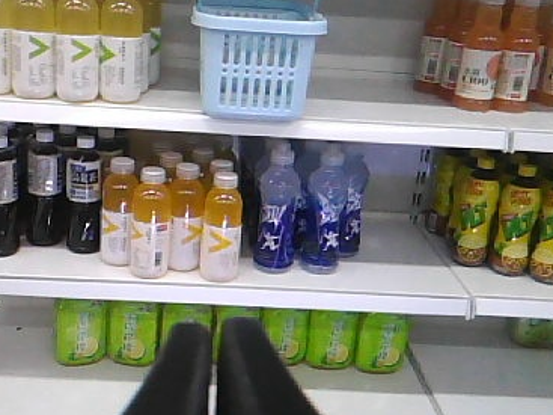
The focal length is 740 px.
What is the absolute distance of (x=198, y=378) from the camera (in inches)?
3.76

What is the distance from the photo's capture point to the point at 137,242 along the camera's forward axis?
1221 mm

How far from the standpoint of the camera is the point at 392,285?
4.028 ft

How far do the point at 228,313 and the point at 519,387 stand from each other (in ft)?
1.824

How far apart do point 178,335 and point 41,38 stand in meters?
1.062

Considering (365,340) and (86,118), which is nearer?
(86,118)

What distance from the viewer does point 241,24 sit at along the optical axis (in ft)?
3.419

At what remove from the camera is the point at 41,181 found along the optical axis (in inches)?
50.44

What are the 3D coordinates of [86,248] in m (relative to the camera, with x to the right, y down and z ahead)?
(-0.337, 0.073, 1.305)

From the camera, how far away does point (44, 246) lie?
51.93 inches

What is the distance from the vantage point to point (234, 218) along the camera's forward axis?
1233 millimetres

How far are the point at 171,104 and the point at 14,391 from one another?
0.606 metres

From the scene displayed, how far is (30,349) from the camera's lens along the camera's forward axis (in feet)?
4.764

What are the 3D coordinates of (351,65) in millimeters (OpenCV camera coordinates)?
(150, -283, 1501)

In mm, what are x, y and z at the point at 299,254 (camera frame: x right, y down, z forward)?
(40, 86, 1372)

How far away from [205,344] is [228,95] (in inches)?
39.97

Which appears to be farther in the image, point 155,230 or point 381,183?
point 381,183

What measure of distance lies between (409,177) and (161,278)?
624 mm

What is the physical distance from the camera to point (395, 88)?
4.726ft

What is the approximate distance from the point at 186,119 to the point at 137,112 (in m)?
0.075

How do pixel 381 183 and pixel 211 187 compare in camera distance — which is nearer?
pixel 211 187
